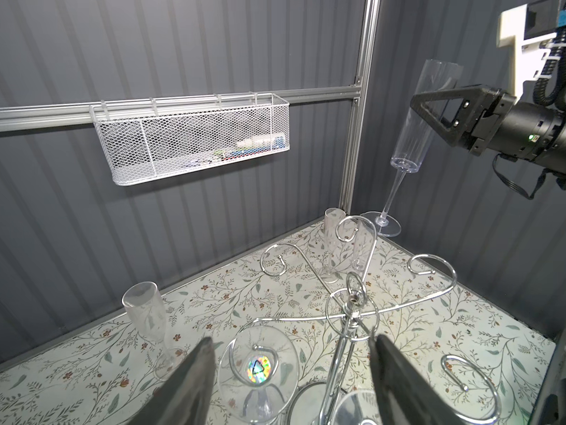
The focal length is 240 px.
How far does the camera sit from point (x=53, y=214)?
=> 51.2 centimetres.
Distance of point (x=479, y=369) from the lens?
=> 49.9 centimetres.
If you measured from the camera, would point (x=158, y=282) or point (x=484, y=145) be closer?
=> Point (x=484, y=145).
